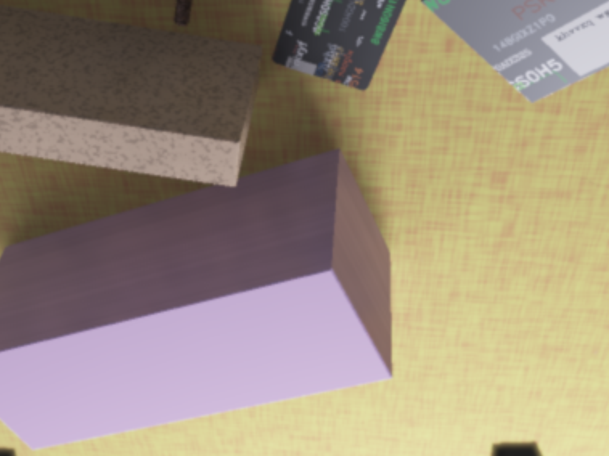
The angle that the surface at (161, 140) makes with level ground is 1°.
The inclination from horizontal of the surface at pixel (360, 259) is 90°.
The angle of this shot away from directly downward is 43°.
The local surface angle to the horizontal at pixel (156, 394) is 0°.
